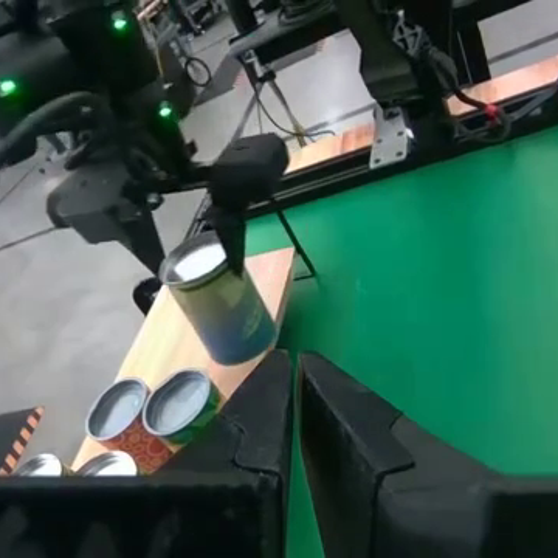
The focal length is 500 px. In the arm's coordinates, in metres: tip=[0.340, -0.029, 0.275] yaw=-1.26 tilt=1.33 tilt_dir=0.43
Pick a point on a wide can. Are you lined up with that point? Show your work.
Wide can: at (217, 295)
Spot straight below the gripper: below the picture
Error right in the picture ≈ -0.099 m
Error up in the picture ≈ 0.240 m
Picture right, in the arm's axes = (cos(yaw), sin(yaw)) = (cos(-1.26), sin(-1.26)) = (0.306, -0.952)
Picture up, in the arm's axes = (-sin(yaw), cos(yaw)) = (0.952, 0.306)
Move = error right × picture right + error up × picture up = -0.099 × (0.306, -0.952) + 0.240 × (0.952, 0.306) = (0.198, 0.168) m
New position = tip + move = (0.340, -0.029) + (0.198, 0.168) = (0.538, 0.139) m
Length of the move = √(0.198² + 0.168²) = 0.260 m
Lined up (within 0.02 m)? 0.260 ≥ 0.02, so no
